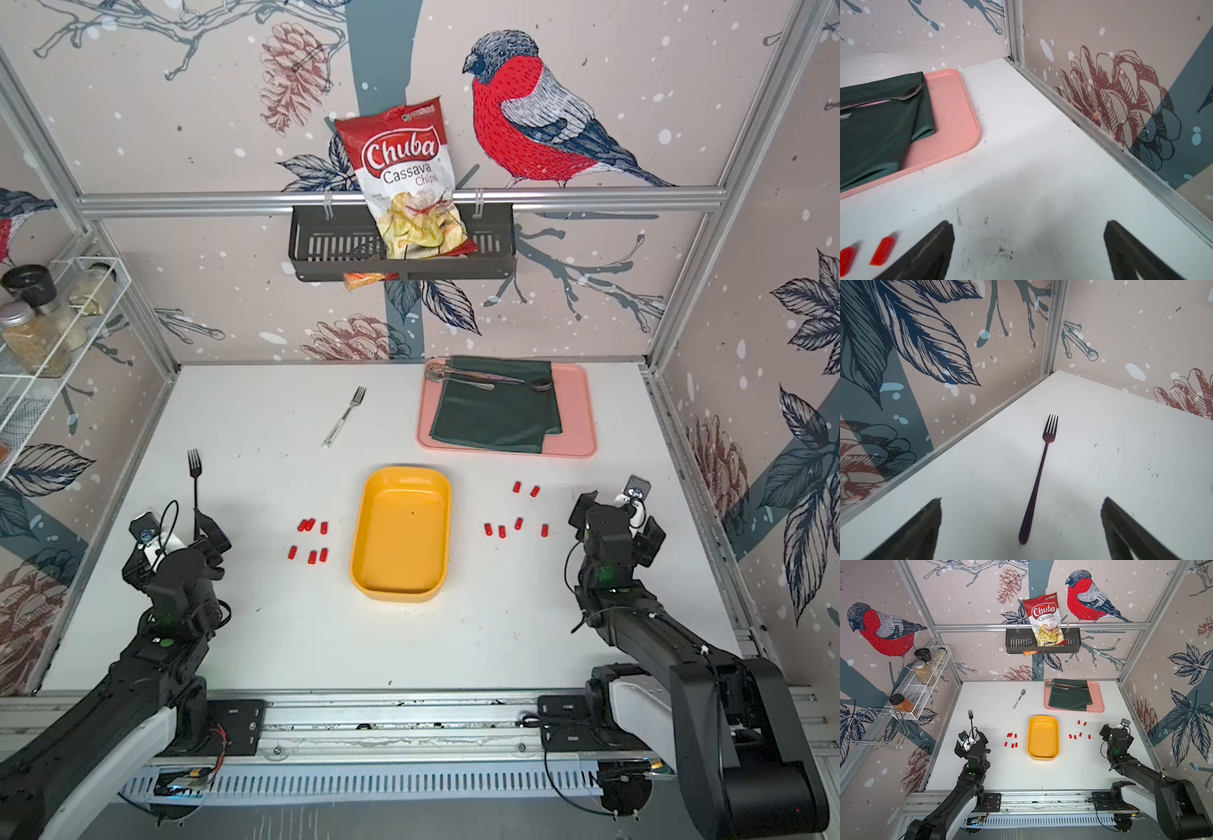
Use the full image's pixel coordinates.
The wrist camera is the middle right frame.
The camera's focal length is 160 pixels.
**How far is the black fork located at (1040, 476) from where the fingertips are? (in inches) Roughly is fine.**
6

